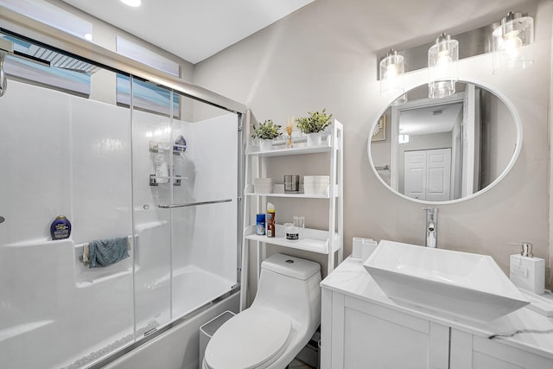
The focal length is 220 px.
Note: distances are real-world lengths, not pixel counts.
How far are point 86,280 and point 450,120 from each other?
2.54 metres

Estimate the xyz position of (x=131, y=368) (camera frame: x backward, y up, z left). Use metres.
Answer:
(-1.17, -0.98, 0.77)

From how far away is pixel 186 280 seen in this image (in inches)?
79.0

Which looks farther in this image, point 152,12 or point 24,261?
point 152,12

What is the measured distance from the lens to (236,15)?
1688mm

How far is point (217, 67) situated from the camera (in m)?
2.17

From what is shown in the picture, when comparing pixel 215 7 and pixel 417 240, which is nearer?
pixel 417 240

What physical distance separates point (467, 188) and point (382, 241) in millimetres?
476

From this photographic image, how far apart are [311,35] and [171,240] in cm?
197

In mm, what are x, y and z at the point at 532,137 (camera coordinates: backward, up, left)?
(-957, 203, -1113)

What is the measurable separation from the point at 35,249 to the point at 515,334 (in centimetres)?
243

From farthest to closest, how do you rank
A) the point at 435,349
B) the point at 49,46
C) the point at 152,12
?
the point at 152,12, the point at 49,46, the point at 435,349

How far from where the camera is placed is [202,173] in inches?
76.9

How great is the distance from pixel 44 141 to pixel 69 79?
0.46 m

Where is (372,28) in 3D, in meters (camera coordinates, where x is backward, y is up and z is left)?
(-1.33, 0.94, -0.58)

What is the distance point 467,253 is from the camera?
102 cm

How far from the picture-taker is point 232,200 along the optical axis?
6.35 feet

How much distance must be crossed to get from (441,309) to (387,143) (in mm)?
856

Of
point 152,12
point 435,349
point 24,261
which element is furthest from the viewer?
point 152,12

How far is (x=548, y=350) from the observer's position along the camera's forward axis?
61 cm

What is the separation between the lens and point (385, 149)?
129 cm

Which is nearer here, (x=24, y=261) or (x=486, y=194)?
(x=486, y=194)

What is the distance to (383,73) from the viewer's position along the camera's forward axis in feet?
4.16
